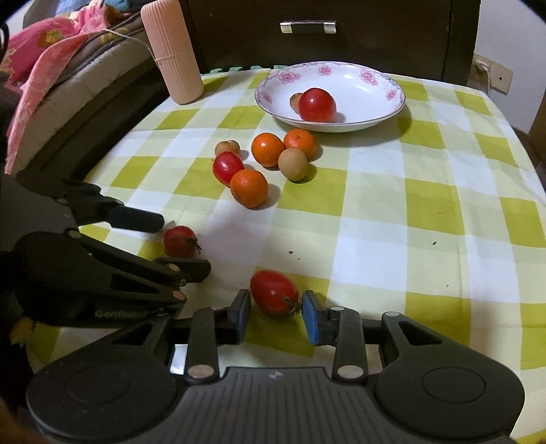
Which is nearer in depth, the metal handle near column 309, row 26 or the oval red tomato near column 274, row 291?
oval red tomato
Give me the width of the oval red tomato near column 274, row 291, please. Report lengths in centimetres. No need to be exact. Just the number.
3
